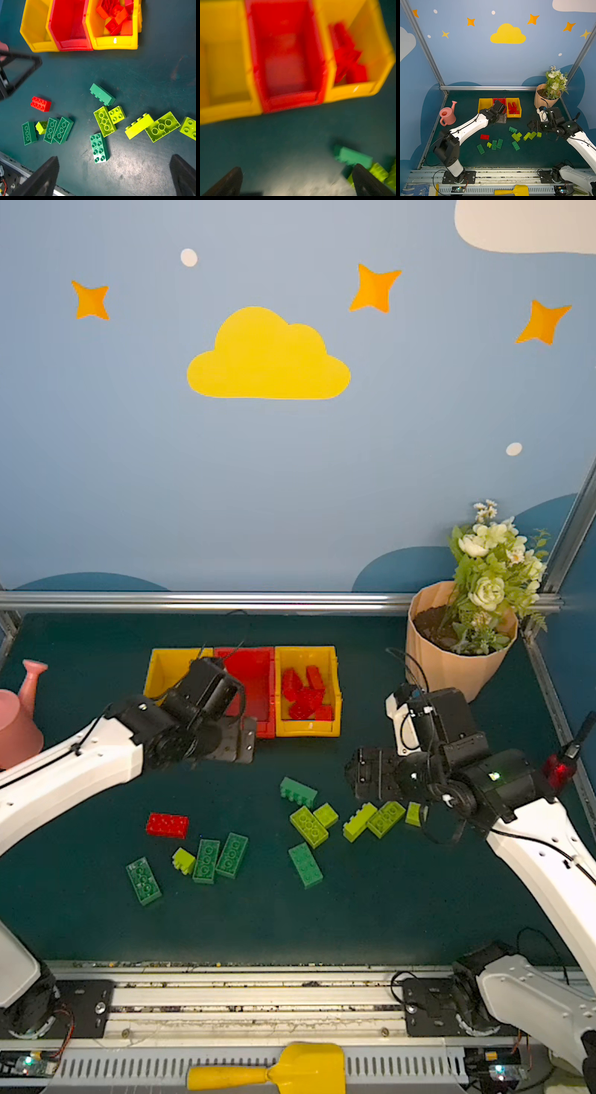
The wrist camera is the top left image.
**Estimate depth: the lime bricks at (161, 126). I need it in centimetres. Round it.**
approximately 25 cm

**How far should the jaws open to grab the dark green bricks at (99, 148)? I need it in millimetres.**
approximately 37 mm

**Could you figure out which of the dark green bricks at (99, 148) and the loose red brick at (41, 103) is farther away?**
the loose red brick

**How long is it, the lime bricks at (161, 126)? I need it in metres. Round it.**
approximately 0.07 m

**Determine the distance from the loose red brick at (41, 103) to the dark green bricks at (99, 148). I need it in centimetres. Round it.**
approximately 23 cm

